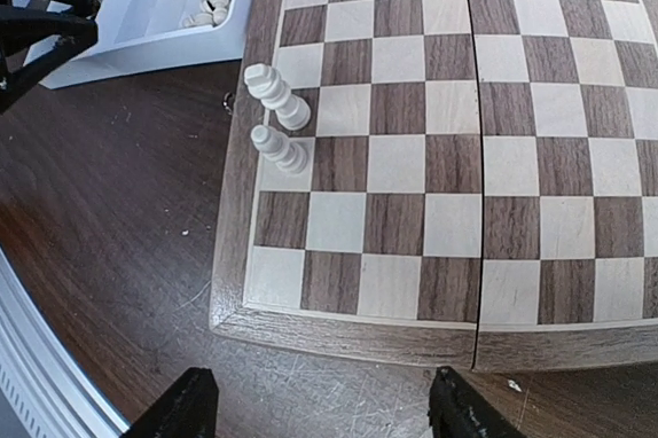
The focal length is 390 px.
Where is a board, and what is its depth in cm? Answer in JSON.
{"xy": [482, 196], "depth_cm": 17.5}
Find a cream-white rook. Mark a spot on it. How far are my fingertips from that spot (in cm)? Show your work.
Where the fingertips would meet: pixel (318, 390), depth ≈ 9.2 cm
Cream-white rook: pixel (267, 87), depth ≈ 17.4 cm
Ahead = object depth - fingertip depth = 17.4 - 9.2 = 8.2 cm
Right of the fingertips ≈ -2.2 cm
Down from the fingertips ≈ -9.8 cm
Distance = sqrt(ahead^2 + right^2 + down^2) = sqrt(8.2^2 + (-2.2)^2 + (-9.8)^2) = 13.0 cm
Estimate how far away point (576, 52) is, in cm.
17.4
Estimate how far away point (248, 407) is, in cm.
21.0
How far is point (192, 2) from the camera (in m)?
0.302
